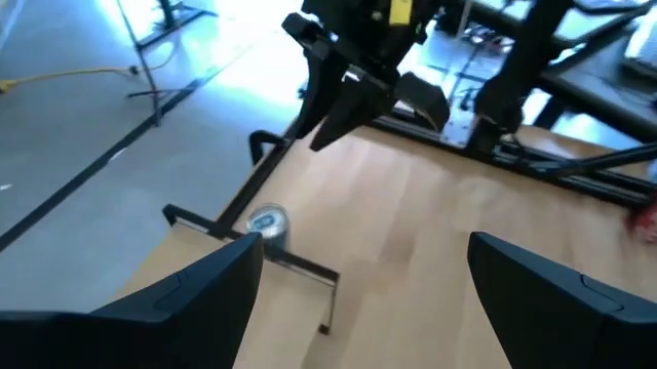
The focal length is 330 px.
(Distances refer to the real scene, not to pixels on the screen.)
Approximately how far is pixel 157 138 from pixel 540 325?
2106mm

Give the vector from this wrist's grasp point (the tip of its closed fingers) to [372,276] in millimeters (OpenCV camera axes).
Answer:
(52, 117, 400)

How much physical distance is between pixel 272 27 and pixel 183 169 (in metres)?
1.74

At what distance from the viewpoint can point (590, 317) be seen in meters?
0.06

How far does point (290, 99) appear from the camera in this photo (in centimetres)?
220.3

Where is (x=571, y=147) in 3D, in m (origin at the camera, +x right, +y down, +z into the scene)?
(0.529, -0.090, 0.726)

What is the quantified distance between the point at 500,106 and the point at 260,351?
56.2 cm

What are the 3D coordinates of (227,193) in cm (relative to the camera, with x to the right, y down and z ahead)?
(-51.7, 2.6, 165.0)

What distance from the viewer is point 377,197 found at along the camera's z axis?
61.2 centimetres

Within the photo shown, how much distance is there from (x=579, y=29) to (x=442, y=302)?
0.78 meters

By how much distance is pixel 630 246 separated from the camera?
1.879 ft

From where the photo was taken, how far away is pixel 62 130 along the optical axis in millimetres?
1872

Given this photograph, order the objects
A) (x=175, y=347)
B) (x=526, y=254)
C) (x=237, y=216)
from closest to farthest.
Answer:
(x=175, y=347) → (x=526, y=254) → (x=237, y=216)

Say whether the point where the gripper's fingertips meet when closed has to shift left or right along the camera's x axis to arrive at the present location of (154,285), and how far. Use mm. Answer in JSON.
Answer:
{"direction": "left", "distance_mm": 47}

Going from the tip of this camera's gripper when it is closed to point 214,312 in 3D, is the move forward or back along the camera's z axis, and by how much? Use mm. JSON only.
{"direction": "back", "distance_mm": 36}

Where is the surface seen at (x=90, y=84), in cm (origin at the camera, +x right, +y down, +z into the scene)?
(-158.9, -68.3, 217.0)

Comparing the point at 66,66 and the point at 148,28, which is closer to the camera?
the point at 66,66

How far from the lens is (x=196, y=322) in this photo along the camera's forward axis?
6.7cm

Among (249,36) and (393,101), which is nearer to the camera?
(393,101)

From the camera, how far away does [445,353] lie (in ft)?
1.45

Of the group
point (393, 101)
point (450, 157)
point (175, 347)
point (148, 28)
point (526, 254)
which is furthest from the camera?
point (148, 28)

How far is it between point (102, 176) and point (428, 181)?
5.566ft

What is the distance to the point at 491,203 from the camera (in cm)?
61.7

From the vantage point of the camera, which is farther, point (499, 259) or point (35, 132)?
point (35, 132)

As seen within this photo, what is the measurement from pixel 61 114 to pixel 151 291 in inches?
98.87

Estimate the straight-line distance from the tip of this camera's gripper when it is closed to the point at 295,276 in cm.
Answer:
25.2

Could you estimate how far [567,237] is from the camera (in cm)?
57.8
